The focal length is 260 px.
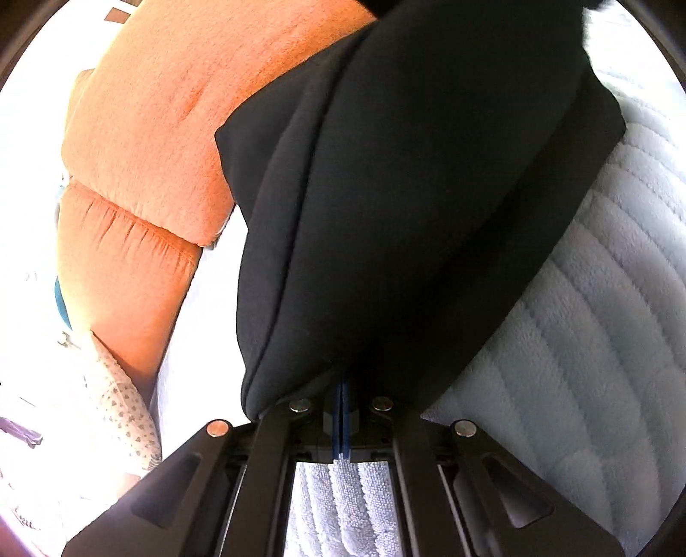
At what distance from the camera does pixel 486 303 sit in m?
0.095

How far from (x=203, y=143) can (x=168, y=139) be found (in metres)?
0.061

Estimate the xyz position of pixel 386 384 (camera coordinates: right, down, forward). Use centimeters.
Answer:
(2.0, 4.0, 10.3)

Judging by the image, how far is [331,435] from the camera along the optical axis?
71 mm

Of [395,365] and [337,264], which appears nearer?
[337,264]

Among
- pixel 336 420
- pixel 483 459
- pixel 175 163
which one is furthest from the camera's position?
pixel 175 163

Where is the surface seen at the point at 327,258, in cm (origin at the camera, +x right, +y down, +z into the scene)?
(-0.3, -0.8, 7.0)

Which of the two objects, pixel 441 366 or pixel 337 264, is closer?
pixel 337 264

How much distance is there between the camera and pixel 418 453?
0.187 ft

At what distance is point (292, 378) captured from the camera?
0.087 meters

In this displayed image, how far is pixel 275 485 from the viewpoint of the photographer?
4.6cm

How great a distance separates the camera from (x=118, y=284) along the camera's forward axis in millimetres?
406

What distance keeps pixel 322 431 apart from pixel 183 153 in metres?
0.414

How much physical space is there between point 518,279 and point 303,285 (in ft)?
0.286

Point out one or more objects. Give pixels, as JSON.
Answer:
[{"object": "bed", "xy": [600, 342]}]

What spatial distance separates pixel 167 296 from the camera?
1.532 feet

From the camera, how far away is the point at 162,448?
40.8 centimetres

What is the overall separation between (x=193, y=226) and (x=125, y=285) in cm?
21.4
